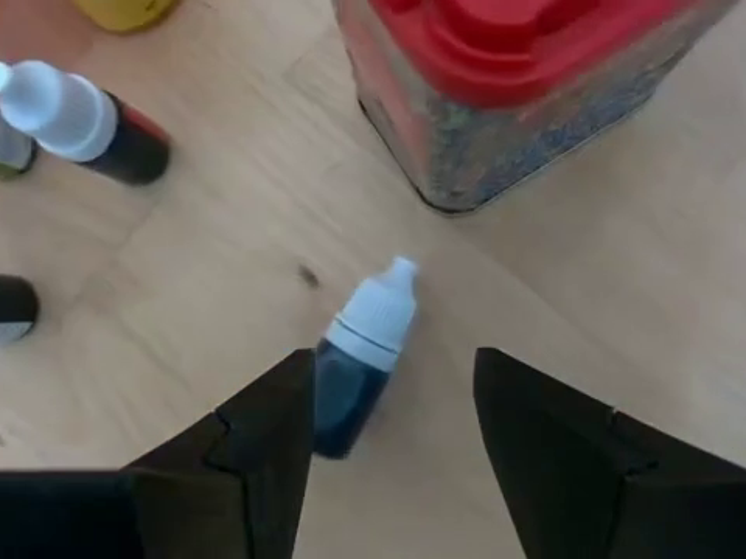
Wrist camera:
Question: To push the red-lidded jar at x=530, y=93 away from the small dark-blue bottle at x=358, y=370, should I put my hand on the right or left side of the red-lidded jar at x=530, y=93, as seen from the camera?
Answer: Left.

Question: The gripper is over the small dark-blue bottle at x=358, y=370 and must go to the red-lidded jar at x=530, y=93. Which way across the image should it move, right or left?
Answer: Right.

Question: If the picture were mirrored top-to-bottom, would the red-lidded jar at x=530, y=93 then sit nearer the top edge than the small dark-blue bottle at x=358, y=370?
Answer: No.

